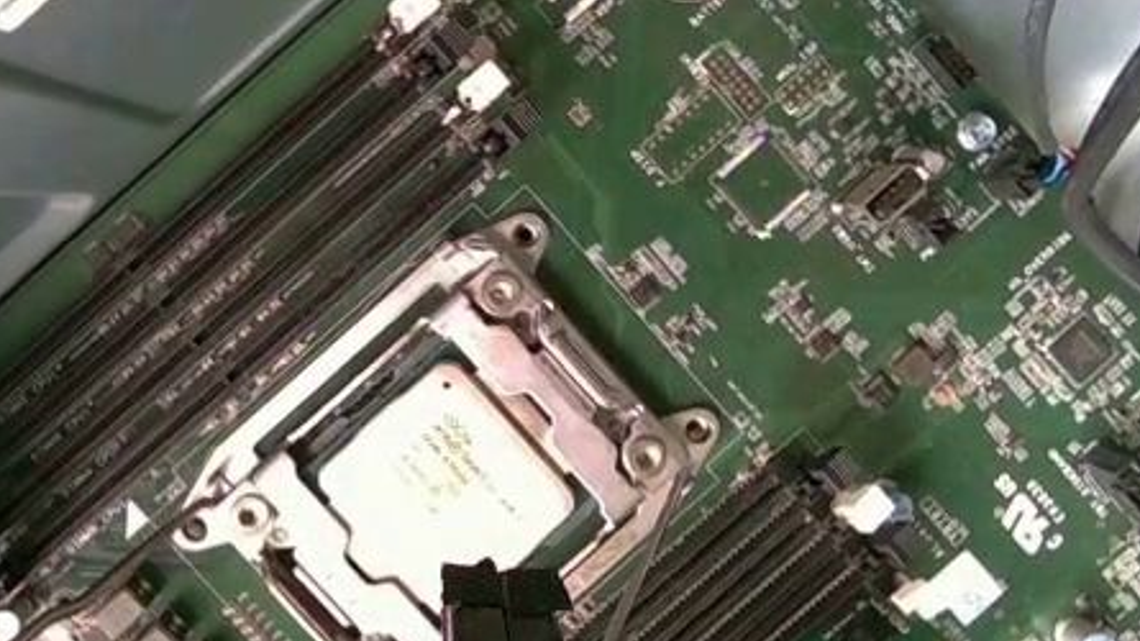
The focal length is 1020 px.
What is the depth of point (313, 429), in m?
0.213
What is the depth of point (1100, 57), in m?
0.231
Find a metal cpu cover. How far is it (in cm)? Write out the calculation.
Pixel: (454, 429)
Edge pixels: (298, 611), (591, 347)
Apparent size = √((591 - 298)² + (611 - 347)²) = 394 px
True size ≈ 8.3 cm
Distance from the camera = focal length × true size / apparent size = 1020 × 8.3 / 394 = 21.5 cm
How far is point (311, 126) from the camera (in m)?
0.212
